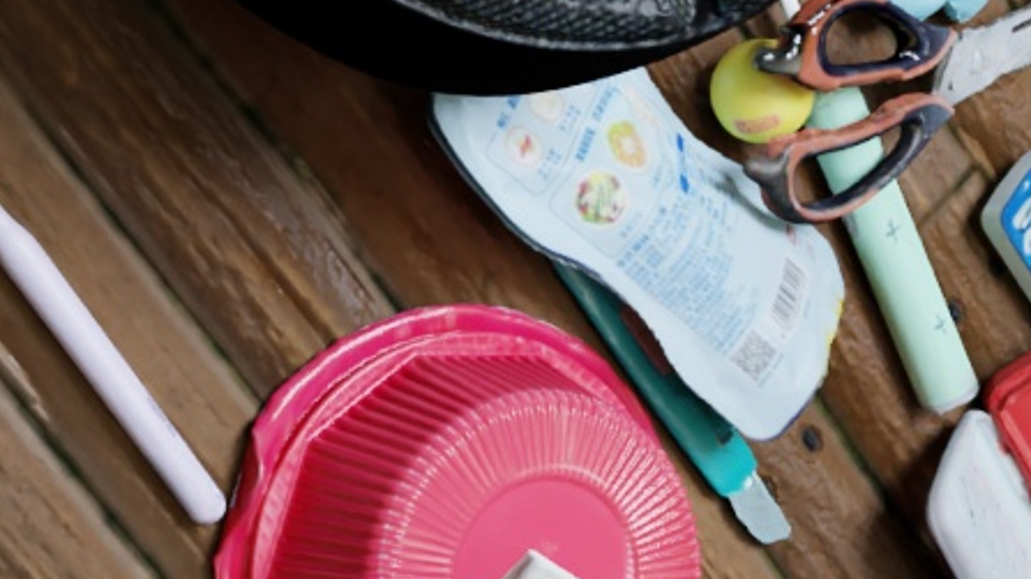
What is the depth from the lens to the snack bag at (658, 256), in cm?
78.5
